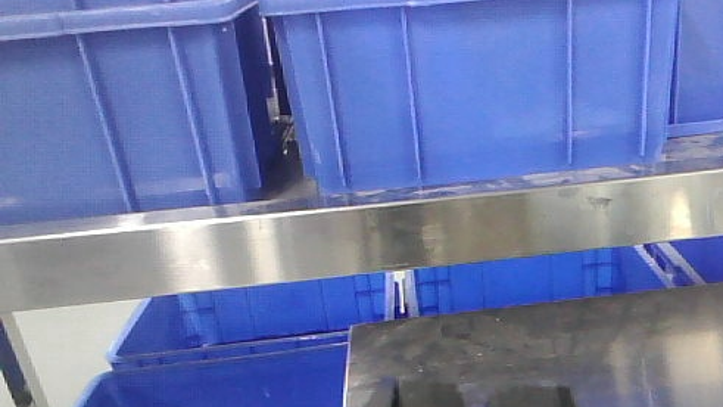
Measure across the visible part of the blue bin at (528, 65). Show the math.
True span ≈ 32.6 cm
Edges: (287, 85), (671, 54)
Span in the image = √((671 − 287)² + (85 − 54)²) = 385 px
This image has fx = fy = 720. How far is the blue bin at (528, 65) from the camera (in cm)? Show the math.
Distance from the camera = focal length × true span / span in the image = 720 × 32.6 / 385 = 61.0 cm
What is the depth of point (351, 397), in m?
0.520
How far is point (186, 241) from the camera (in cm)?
57.1
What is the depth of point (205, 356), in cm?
112.0
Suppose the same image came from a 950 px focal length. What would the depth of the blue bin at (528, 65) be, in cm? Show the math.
Distance from the camera = focal length × true span / span in the image = 950 × 32.6 / 385 = 80.4 cm
